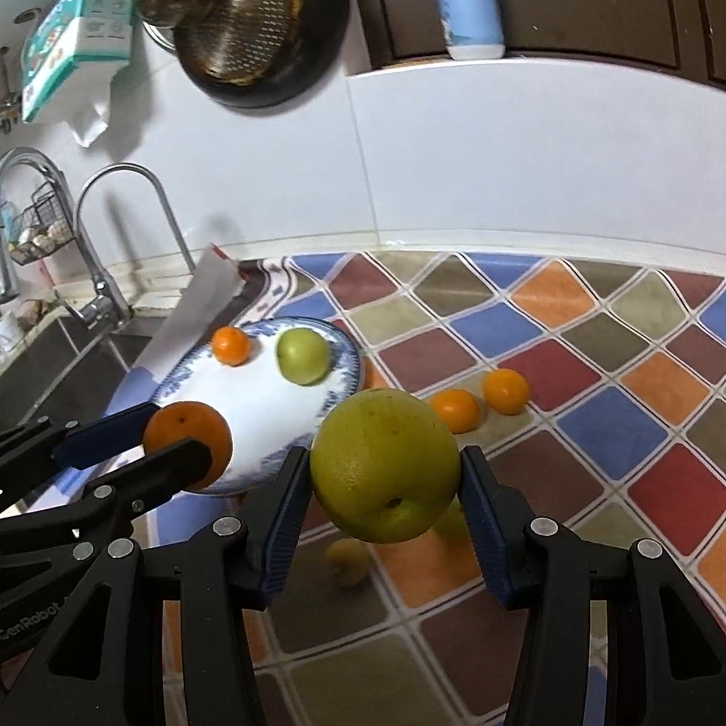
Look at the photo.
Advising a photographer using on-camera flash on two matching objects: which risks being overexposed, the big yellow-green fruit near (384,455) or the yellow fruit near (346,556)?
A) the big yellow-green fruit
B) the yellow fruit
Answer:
A)
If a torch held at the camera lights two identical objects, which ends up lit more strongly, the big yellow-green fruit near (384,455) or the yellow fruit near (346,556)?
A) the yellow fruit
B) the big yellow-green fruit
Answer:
B)
